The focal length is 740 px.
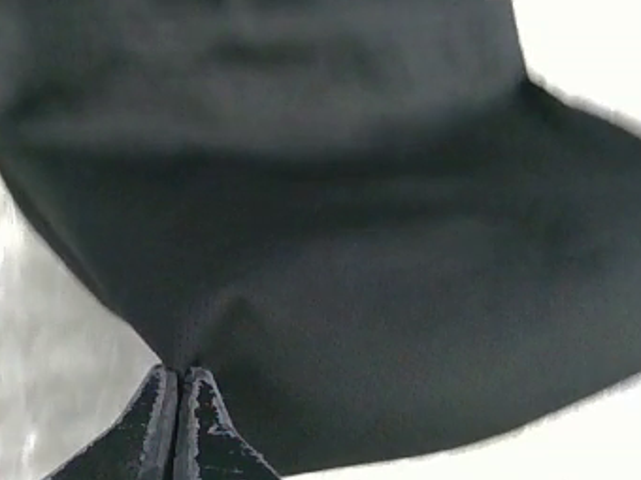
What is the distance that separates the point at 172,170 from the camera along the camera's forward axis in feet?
0.869

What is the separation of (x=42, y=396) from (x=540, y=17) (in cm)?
28.3

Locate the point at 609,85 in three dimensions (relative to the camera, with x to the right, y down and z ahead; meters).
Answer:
(0.144, -0.077, 0.403)

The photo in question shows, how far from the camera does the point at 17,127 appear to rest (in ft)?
0.772

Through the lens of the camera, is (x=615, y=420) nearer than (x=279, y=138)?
No

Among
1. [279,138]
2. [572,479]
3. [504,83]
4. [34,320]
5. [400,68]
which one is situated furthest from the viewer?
[572,479]

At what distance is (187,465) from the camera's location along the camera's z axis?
0.090 meters

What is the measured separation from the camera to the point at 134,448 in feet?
0.310

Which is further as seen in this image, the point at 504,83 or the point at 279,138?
the point at 504,83

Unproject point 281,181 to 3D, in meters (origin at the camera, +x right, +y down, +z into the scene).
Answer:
(-0.016, -0.022, 0.288)

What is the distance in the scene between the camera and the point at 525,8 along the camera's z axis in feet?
1.197

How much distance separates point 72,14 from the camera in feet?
0.795

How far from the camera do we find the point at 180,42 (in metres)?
0.264

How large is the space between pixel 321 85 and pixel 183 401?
0.204m

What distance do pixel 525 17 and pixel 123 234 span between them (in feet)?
0.733

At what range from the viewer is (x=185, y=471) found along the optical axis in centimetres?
8.8

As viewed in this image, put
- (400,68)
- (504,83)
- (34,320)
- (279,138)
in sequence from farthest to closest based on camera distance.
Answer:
1. (504,83)
2. (400,68)
3. (279,138)
4. (34,320)

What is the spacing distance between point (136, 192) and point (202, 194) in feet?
0.082

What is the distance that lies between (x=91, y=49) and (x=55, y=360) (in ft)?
0.354

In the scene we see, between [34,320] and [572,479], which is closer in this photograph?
[34,320]

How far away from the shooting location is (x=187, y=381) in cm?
13.2

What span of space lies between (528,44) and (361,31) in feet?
0.328

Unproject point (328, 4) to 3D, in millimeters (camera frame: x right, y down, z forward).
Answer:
(2, -91, 298)
